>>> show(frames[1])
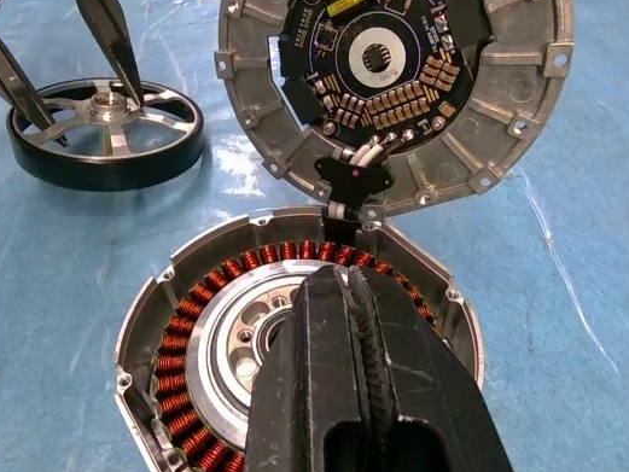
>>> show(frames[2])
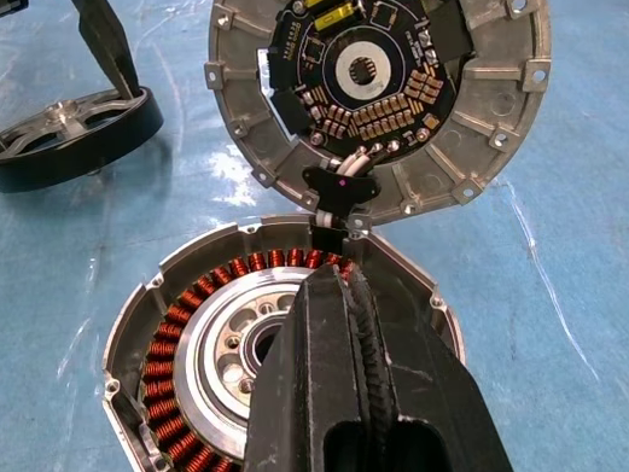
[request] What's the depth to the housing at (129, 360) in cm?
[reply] 13.2cm
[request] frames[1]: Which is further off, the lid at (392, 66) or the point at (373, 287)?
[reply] the lid at (392, 66)
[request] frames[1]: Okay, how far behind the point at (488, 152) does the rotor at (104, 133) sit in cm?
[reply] 8.1cm
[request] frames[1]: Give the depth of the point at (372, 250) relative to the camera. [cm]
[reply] 15.3cm
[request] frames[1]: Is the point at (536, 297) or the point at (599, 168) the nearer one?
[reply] the point at (536, 297)
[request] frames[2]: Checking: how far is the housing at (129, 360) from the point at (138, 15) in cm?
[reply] 31.6cm
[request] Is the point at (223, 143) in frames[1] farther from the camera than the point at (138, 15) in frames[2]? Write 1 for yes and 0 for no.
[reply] 0
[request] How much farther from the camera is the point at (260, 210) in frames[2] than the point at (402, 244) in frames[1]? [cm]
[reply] 6.0cm
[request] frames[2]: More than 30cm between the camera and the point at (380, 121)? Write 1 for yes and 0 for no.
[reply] 0
